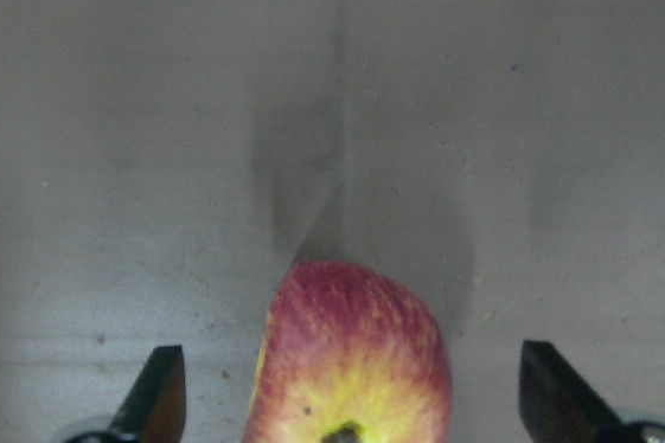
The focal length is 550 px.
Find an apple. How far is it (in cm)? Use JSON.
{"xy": [355, 371], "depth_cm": 13.2}
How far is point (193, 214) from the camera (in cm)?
19.0
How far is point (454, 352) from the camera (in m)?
0.19
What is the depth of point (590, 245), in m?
0.19
